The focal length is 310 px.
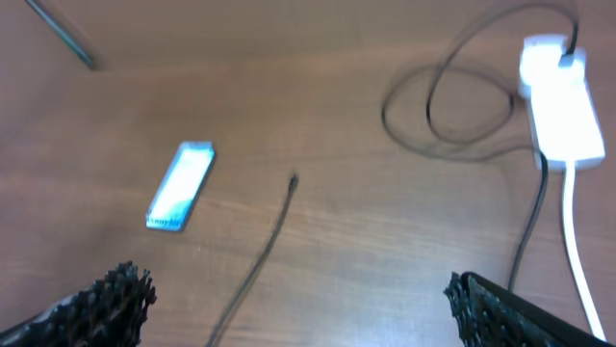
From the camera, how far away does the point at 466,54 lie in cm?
53.6

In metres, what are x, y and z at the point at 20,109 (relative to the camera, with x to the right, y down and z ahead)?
(-0.779, -0.171, 0.848)

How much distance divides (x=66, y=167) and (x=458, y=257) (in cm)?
76.9

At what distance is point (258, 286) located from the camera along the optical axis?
0.401 meters

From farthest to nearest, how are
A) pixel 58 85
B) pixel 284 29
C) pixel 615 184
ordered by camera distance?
pixel 58 85 > pixel 284 29 > pixel 615 184

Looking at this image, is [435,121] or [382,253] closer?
[382,253]

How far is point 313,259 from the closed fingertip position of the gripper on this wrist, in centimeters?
31.6

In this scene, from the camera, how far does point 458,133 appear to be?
44.9 cm

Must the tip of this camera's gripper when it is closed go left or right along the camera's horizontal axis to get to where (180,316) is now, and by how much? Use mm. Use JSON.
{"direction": "left", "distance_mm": 163}

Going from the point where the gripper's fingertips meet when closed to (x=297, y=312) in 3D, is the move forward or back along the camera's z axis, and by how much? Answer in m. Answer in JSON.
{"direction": "forward", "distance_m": 0.274}

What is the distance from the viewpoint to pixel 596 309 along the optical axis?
295 millimetres

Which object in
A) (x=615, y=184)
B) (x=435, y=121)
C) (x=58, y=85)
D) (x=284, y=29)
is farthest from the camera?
(x=58, y=85)

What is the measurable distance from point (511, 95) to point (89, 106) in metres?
0.931

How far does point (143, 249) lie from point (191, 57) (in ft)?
1.731

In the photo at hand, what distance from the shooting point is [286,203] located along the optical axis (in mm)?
461

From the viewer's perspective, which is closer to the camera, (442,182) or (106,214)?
(442,182)

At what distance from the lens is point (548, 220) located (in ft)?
1.154

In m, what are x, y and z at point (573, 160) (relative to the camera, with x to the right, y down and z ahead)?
(0.315, -0.013, 0.363)

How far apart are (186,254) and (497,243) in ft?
1.342

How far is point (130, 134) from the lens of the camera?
675 millimetres

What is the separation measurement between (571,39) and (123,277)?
668 millimetres

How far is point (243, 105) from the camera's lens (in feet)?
2.048

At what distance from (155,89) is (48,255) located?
16.51 inches

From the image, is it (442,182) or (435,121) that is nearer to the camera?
(442,182)

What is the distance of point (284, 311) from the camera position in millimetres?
374

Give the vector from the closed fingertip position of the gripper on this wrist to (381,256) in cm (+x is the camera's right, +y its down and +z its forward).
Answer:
(9.3, 6.8, 28.5)

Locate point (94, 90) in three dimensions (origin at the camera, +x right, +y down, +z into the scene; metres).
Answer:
(-0.573, -0.222, 0.843)
